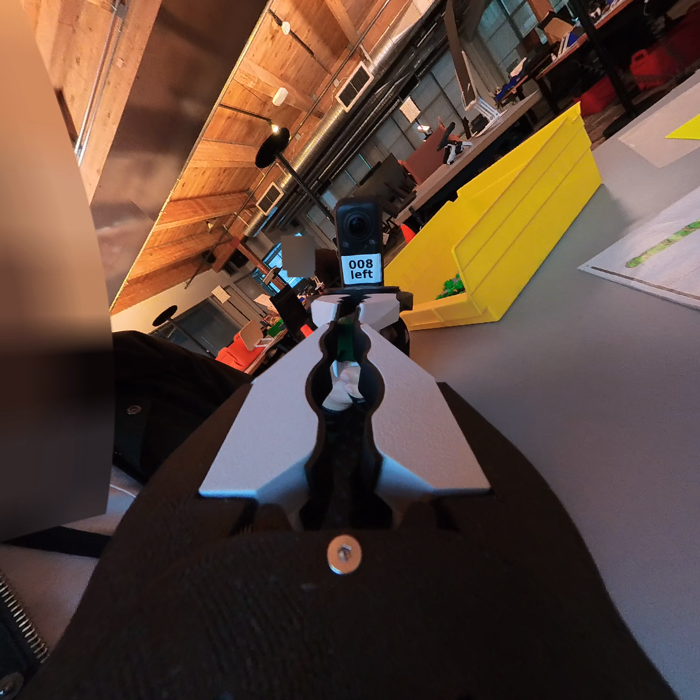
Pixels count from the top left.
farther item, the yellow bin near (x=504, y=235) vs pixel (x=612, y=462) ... The yellow bin near (x=504, y=235).
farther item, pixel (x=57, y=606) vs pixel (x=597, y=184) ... Pixel (x=597, y=184).
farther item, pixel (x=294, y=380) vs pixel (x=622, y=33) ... Pixel (x=622, y=33).
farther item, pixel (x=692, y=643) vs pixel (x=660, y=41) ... Pixel (x=660, y=41).
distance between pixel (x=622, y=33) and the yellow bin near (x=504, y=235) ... 3663 millimeters.
